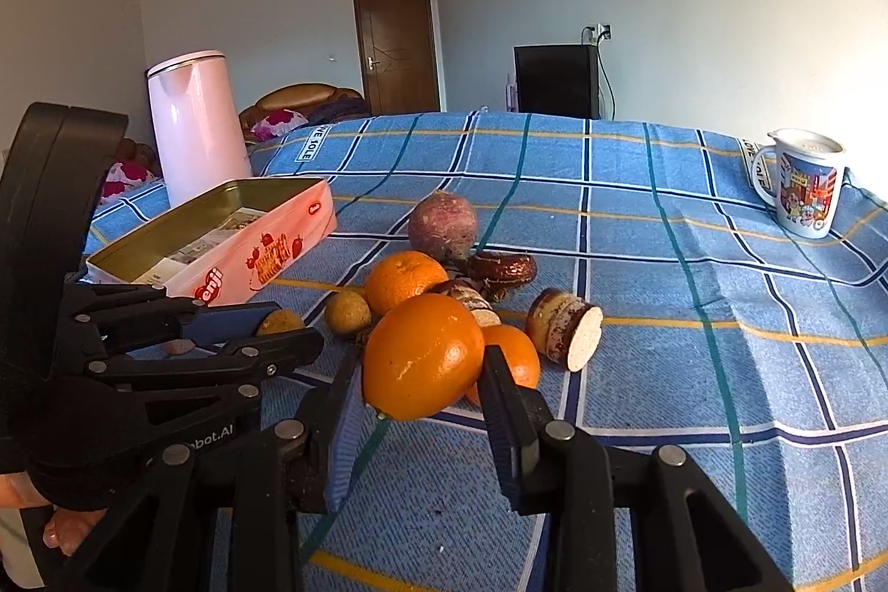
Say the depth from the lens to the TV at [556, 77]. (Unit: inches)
64 inches
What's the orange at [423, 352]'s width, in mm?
39 millimetres
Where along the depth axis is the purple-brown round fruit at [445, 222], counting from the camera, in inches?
10 inches
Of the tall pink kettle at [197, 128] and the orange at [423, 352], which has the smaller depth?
the orange
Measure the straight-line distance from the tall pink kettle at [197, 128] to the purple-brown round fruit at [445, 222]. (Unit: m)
0.38 metres
